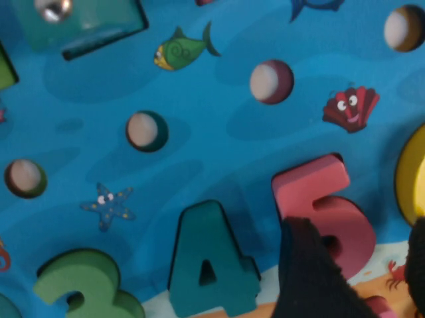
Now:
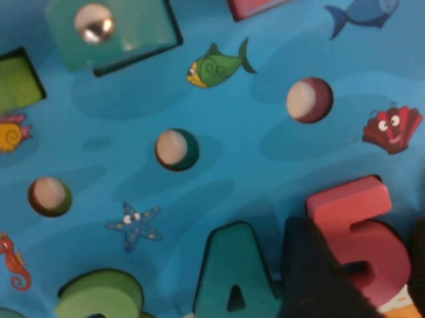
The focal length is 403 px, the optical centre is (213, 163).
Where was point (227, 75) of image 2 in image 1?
[192, 58]
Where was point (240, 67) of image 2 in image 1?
[205, 50]
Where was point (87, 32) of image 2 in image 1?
[47, 12]
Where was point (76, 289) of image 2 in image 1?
[52, 268]
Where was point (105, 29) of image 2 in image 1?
[64, 8]
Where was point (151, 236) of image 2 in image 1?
[124, 215]
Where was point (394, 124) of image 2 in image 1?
[352, 103]
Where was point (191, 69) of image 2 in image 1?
[157, 52]
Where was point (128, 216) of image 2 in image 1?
[102, 197]
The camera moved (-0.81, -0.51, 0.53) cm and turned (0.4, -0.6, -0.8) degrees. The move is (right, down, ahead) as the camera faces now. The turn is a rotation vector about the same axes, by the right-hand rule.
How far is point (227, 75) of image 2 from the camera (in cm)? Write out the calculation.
In image 1: (192, 58)
Lens distortion: small
With the camera's turn undone = (192, 58) rotated by (-0.4, 0.6, 0.8) degrees = (198, 61)
Parallax in x = 198 - 227 = -29 px
Pixels from centre = 198 - 213 = -15 px
Depth = (focal length * move right - pixels from centre * move ahead) / parallax = (403 * (-0.81) - (-15) * 0.53) / (-29) = (-326.43 - (-7.95)) / (-29) = -318.48 / (-29) = 11.0 cm
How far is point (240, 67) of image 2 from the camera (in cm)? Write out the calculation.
In image 1: (205, 50)
Lens distortion: small
With the camera's turn undone = (205, 50) rotated by (-0.4, 0.6, 0.8) degrees = (211, 53)
Parallax in x = 211 - 240 = -29 px
Pixels from centre = 211 - 213 = -2 px
Depth = (focal length * move right - pixels from centre * move ahead) / parallax = (403 * (-0.81) - (-2) * 0.53) / (-29) = (-326.43 - (-1.06)) / (-29) = -325.37 / (-29) = 11.2 cm
